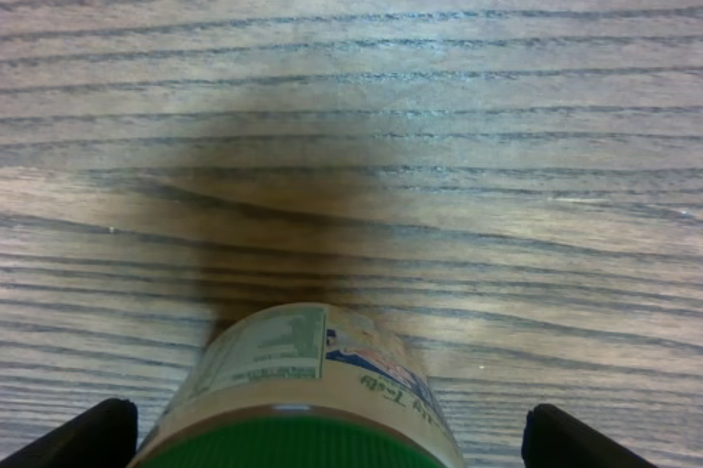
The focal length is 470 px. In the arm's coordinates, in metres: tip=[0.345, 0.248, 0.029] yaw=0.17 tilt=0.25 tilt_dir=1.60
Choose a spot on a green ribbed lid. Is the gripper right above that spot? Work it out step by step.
Green ribbed lid: at (285, 465)
Going straight down, the gripper lands at: (329, 357)
Gap right in the picture ≈ -0.007 m
Gap up in the picture ≈ 0.011 m, after correcting for the viewing angle (in raw pixels, the point is below the landing spot)
Picture right, in the arm's axes = (cos(yaw), sin(yaw)) = (cos(0.17), sin(0.17)) = (0.986, 0.169)
Picture up, in the arm's axes = (-sin(yaw), cos(yaw)) = (-0.169, 0.986)
Move = gap right × picture right + gap up × picture up = -0.007 × (0.986, 0.169) + 0.011 × (-0.169, 0.986) = (-0.009, 0.010) m
New position = tip + move = (0.345, 0.248) + (-0.009, 0.010) = (0.336, 0.258) m
Length of the move = √((-0.009)² + 0.010²) = 0.013 m
Lined up (within 0.02 m)? 0.013 < 0.02, so yes
